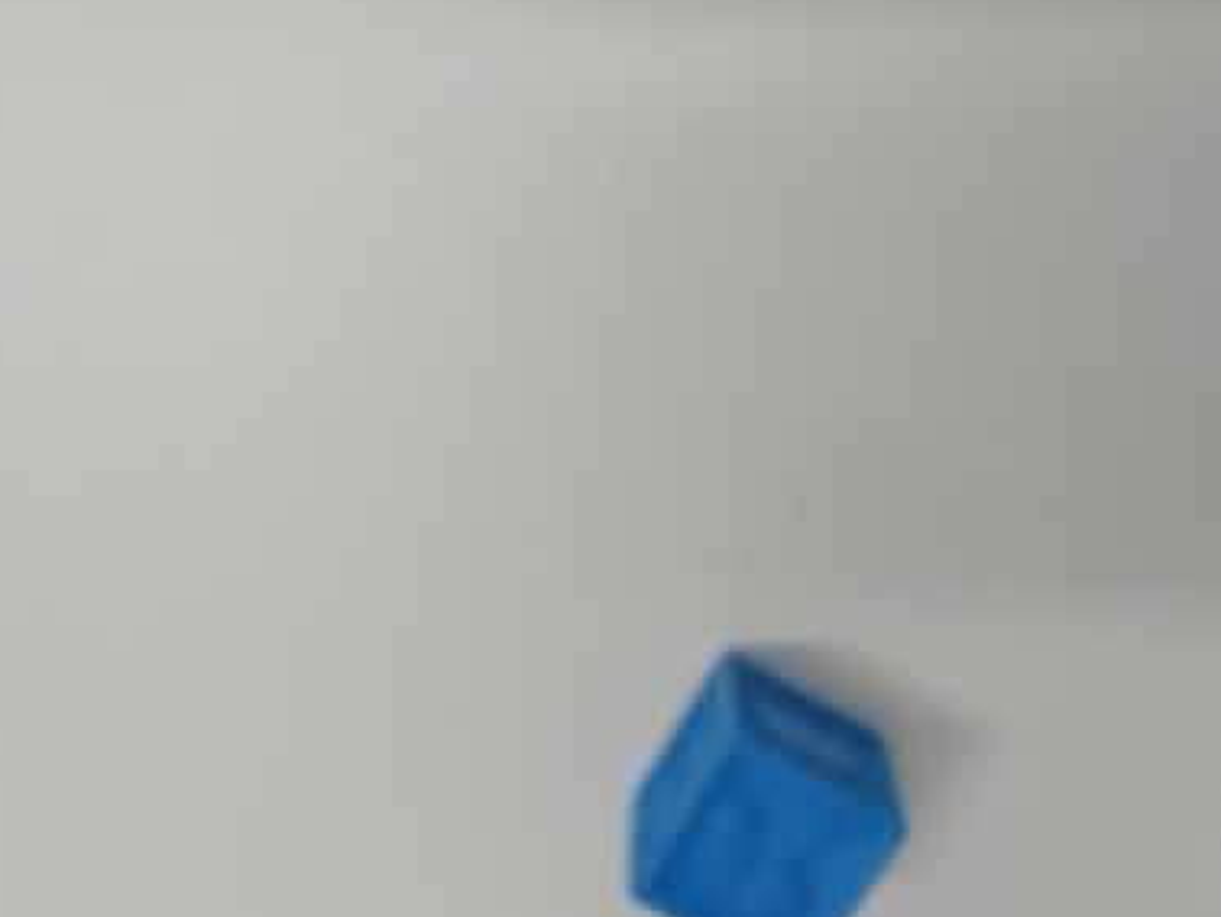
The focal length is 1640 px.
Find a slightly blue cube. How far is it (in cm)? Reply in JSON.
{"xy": [769, 808], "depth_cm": 42.6}
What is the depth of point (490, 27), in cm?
43.4
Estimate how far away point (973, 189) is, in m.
0.438
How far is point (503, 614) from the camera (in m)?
0.468
